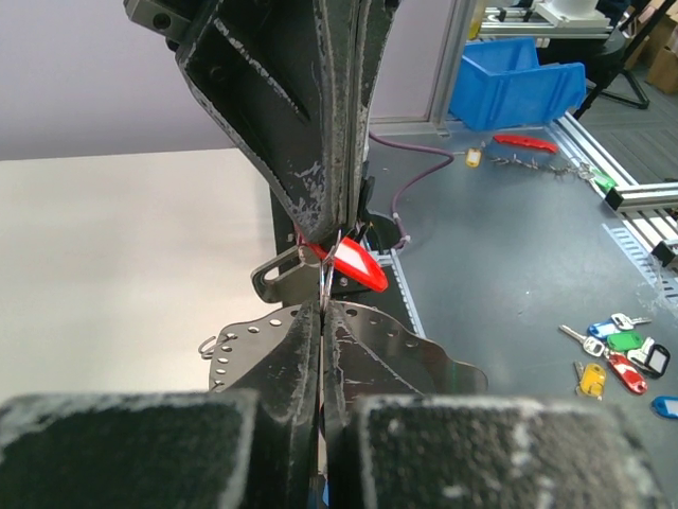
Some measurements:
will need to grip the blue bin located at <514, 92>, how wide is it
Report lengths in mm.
approximately 243 mm

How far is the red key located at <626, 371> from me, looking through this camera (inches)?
approximately 20.3 in

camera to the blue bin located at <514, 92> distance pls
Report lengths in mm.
approximately 811 mm

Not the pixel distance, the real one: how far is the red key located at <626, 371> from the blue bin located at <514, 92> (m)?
approximately 0.517 m

